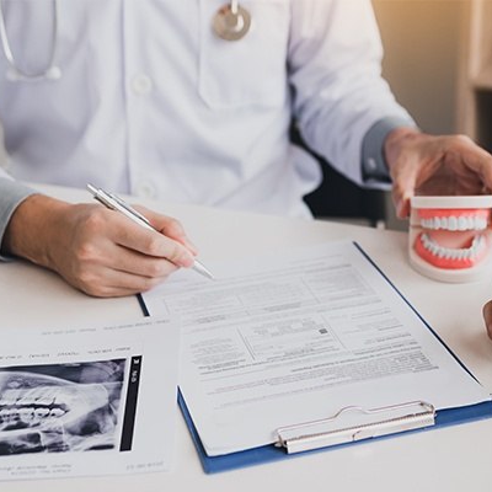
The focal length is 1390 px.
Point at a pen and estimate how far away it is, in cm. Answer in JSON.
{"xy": [135, 219], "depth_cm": 120.8}
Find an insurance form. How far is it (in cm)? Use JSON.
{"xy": [301, 346], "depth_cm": 111.2}
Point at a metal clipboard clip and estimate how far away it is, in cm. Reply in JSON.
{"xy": [356, 426], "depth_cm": 101.2}
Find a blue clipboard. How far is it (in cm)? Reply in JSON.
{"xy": [283, 455], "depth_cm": 99.5}
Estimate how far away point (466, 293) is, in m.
1.209
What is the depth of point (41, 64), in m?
1.465
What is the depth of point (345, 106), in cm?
157.4
